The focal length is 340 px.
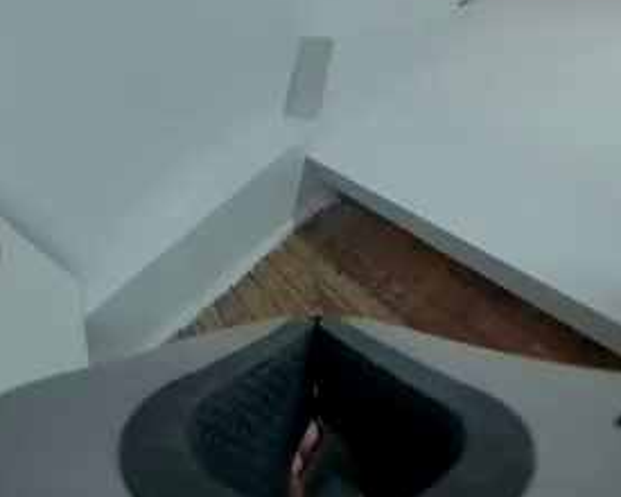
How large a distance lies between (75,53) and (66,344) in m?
0.612

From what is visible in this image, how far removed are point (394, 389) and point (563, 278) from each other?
53.0cm

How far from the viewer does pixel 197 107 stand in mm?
807

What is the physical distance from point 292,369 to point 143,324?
877 millimetres

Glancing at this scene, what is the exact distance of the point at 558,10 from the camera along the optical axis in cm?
82.6

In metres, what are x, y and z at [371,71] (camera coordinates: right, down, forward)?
(0.182, -0.506, 0.881)

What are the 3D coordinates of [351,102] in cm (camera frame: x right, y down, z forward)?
(11.8, -40.8, 89.6)

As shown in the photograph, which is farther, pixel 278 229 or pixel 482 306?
pixel 278 229

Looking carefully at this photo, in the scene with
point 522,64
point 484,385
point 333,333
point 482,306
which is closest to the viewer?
point 484,385

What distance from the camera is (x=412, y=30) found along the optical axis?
0.885 metres

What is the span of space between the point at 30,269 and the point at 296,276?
2.032 feet

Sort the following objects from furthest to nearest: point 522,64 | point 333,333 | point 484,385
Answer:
point 522,64 → point 333,333 → point 484,385

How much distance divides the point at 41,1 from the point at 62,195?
17.91 inches

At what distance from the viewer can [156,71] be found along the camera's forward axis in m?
0.699

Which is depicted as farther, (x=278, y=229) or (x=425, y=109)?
(x=278, y=229)

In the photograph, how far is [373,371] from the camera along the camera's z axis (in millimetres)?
89

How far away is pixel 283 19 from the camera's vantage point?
31.57 inches

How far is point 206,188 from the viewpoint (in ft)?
2.791

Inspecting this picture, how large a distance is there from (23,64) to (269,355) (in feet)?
2.767

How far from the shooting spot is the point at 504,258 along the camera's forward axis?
0.528 meters

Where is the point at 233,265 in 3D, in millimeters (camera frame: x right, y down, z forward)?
(-207, 50, 932)

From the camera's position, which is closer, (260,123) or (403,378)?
(403,378)

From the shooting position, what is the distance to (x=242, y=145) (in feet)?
3.001
